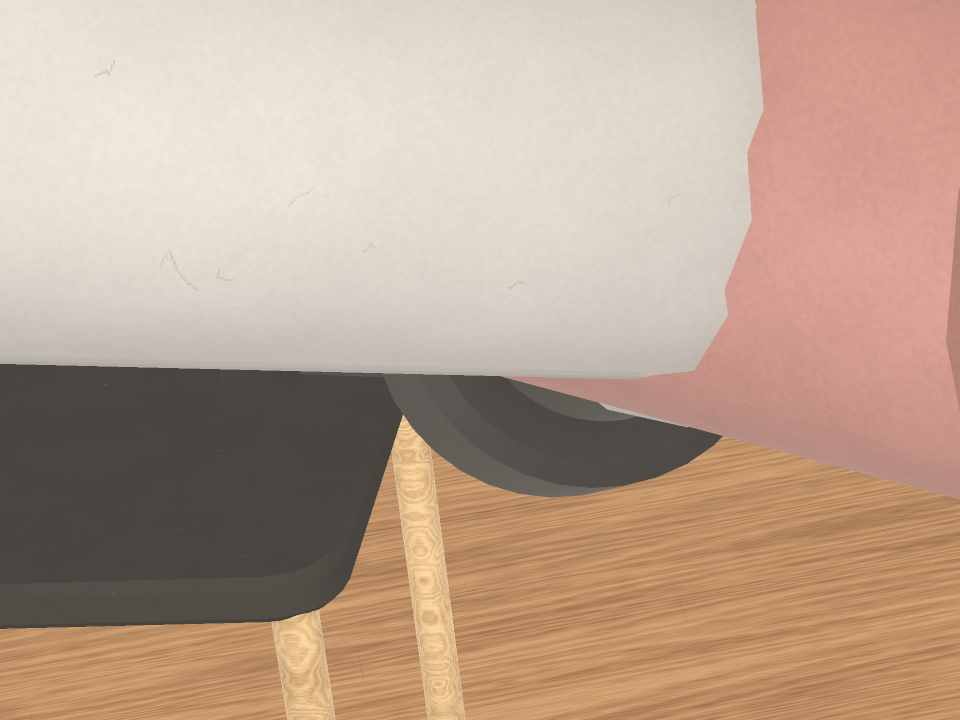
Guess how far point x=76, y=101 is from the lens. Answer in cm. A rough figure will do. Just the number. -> 27
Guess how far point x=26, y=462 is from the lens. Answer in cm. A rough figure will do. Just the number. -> 171
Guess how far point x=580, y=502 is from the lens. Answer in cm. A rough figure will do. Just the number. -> 254
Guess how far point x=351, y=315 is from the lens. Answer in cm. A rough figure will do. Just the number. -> 29
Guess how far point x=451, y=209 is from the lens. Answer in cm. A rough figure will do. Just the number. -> 29
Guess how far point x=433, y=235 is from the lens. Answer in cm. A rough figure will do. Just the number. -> 29
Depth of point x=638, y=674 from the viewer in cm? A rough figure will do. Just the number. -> 227
